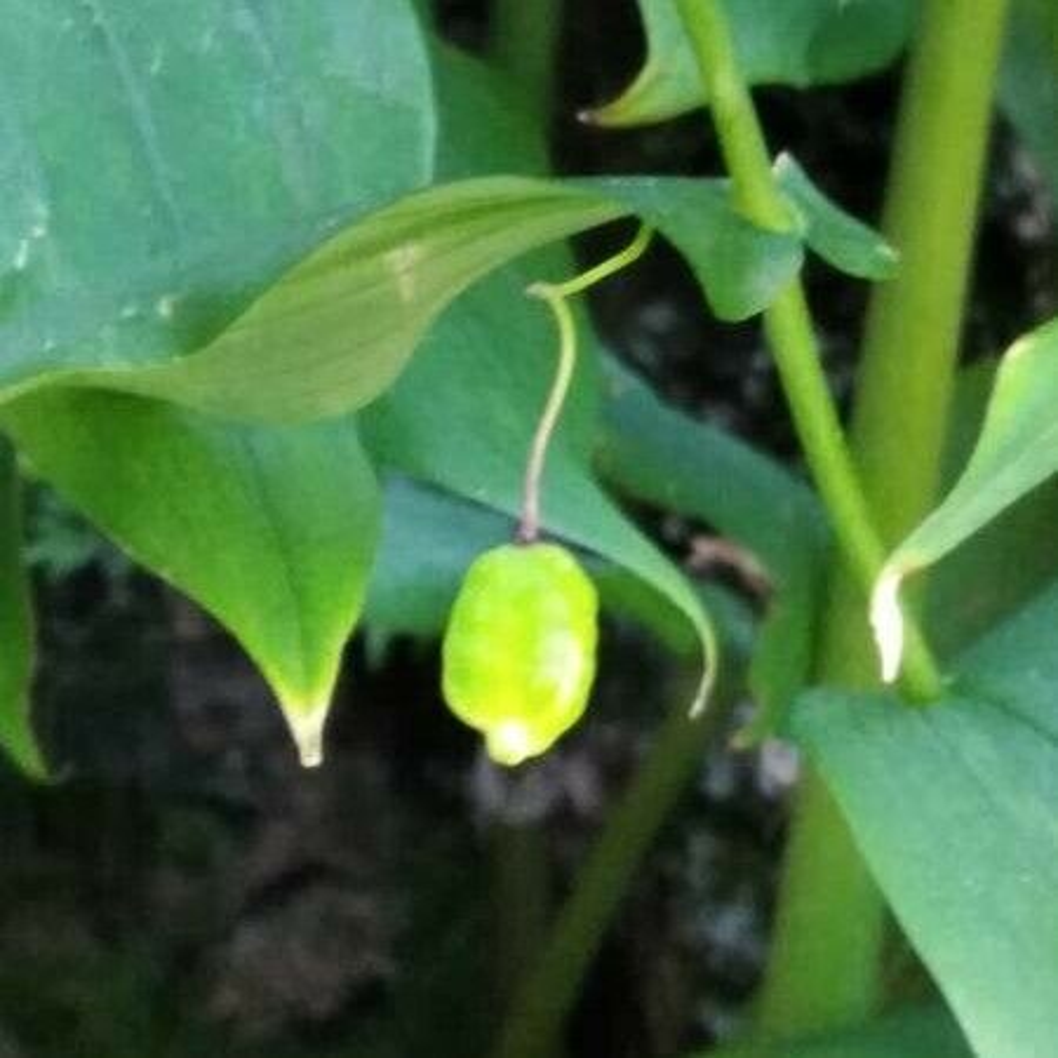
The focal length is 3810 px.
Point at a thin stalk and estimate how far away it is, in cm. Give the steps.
Position in the image: (563, 370)
Endpoints: (518, 537), (643, 226)
Size in the image = √((643 - 518)² + (537 - 226)²) = 335 px
Real size ≈ 2.1 cm
Depth = focal length × real size / size in the image = 3810 × 2.1 / 335 = 23.9 cm
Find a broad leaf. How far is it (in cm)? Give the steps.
Position in the image: (464, 245)
Endpoints: (69, 379), (838, 210)
Size in the image = √((838 - 69)² + (379 - 210)²) = 787 px
Real size ≈ 4.5 cm
Depth = focal length × real size / size in the image = 3810 × 4.5 / 787 = 21.8 cm
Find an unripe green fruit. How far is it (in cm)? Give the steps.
Position in the image: (520, 647)
Endpoints: (509, 765), (534, 544)
Size in the image = √((534 - 509)² + (765 - 544)²) = 222 px
Real size ≈ 1.4 cm
Depth = focal length × real size / size in the image = 3810 × 1.4 / 222 = 24.0 cm
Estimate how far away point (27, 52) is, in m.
0.229
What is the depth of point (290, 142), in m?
0.235
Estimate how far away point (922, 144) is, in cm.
29.4
